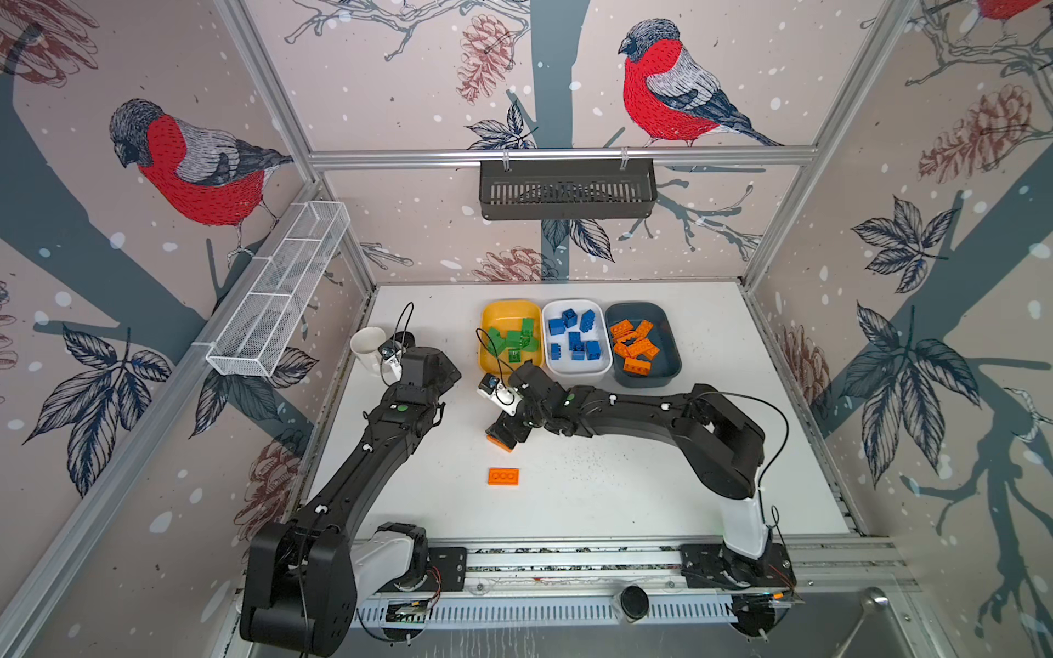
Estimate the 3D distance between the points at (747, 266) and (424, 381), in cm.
103.9
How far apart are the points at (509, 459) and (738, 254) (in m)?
0.90
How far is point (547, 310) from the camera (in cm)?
108.7
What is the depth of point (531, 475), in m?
0.87
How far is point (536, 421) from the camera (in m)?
0.75
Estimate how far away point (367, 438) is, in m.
0.55
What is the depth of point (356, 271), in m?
1.20
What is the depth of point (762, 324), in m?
1.19
